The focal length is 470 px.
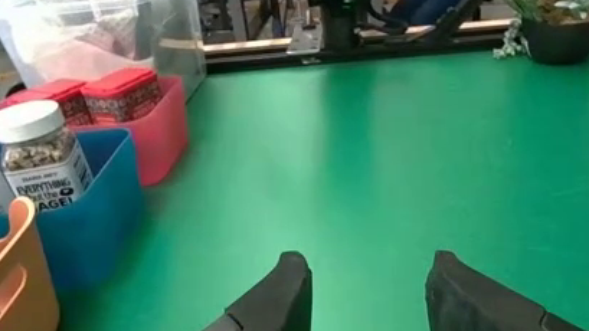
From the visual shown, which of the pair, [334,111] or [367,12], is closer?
[334,111]

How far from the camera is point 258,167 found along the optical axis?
46.2 cm

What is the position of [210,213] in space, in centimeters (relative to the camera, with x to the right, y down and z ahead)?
(-7.1, 4.2, 40.3)

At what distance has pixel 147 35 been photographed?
53.6 centimetres

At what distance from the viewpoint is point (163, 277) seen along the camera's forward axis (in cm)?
33.9

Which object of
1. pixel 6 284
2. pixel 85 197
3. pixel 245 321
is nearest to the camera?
pixel 245 321

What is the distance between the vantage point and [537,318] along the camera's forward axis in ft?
0.222

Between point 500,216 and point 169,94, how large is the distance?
32.8 centimetres

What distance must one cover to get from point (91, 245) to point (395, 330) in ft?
0.681

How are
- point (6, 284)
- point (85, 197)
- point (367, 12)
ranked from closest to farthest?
point (6, 284) < point (85, 197) < point (367, 12)

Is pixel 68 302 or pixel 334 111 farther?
pixel 334 111

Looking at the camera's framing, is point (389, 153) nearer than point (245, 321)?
No

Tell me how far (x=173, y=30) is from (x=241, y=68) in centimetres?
16.8

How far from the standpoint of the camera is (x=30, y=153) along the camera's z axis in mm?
329

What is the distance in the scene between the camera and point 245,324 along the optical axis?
0.070 metres

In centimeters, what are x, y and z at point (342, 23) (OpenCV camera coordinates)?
(7.2, -21.0, 70.6)

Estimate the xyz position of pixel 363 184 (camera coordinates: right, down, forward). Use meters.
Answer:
(0.061, 0.017, 0.407)

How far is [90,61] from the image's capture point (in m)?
0.531

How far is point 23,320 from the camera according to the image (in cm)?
24.8

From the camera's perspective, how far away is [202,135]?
0.546 m

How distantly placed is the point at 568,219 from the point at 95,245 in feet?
1.101

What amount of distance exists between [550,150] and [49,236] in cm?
40.8

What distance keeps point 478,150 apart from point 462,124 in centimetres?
5.7
